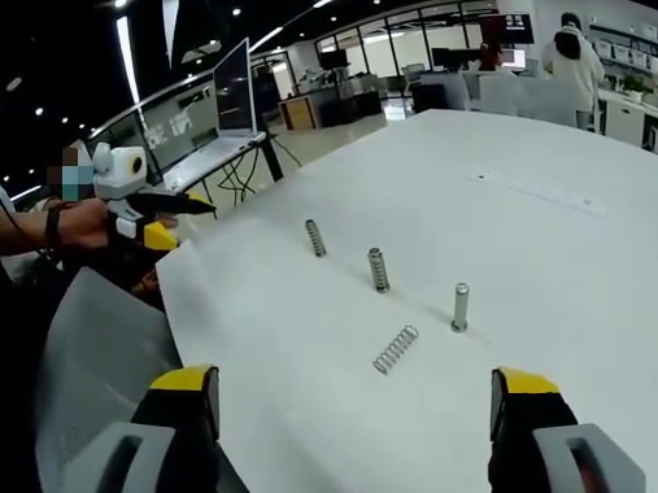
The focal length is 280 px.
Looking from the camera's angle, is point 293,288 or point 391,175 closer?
point 293,288

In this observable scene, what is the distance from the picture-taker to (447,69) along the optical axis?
394.7 centimetres

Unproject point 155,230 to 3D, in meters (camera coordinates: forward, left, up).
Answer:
(0.276, 0.204, 0.020)

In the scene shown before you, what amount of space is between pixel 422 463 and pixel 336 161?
72.1cm

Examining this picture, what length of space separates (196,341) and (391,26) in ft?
21.272

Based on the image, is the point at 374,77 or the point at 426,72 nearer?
the point at 426,72

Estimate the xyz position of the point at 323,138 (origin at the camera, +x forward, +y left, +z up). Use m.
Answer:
(4.016, 0.099, 1.669)

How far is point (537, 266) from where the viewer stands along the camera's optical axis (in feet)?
0.871

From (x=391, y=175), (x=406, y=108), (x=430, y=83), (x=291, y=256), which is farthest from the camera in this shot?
(x=406, y=108)

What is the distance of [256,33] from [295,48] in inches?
40.29

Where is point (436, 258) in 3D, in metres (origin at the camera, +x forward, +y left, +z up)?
(0.333, -0.137, -0.015)

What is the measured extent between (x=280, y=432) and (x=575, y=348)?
0.295 m

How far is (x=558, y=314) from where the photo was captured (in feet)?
0.679

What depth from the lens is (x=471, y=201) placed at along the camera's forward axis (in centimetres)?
41.3

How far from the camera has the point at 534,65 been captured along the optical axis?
1887mm

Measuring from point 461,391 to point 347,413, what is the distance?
0.336 feet

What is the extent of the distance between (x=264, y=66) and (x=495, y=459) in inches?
259.63

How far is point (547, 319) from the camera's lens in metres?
0.209

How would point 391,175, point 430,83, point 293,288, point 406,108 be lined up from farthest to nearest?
point 406,108 → point 430,83 → point 391,175 → point 293,288

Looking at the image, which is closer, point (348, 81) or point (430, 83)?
point (430, 83)

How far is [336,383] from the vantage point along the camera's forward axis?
0.239m

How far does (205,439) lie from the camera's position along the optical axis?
2.60 inches

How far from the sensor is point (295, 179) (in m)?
0.720
